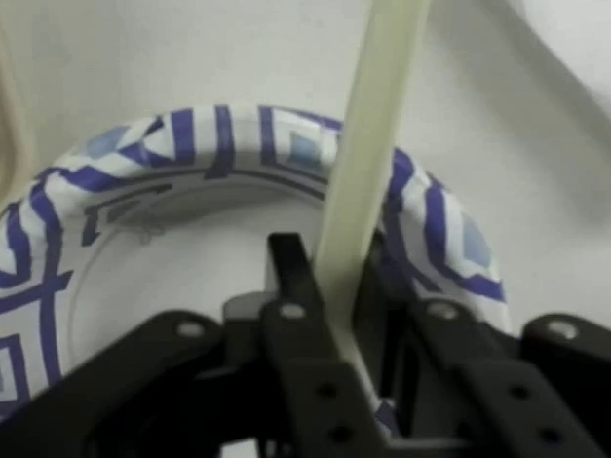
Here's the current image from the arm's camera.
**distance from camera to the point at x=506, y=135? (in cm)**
approx. 22.4 centimetres

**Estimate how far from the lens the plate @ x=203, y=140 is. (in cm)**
approx. 16.6 centimetres

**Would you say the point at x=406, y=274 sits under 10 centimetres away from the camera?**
no

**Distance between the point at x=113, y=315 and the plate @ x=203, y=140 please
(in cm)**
approx. 7.7 centimetres

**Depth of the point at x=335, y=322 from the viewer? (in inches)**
approx. 6.7 inches

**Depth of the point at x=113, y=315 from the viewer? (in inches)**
approx. 8.5 inches

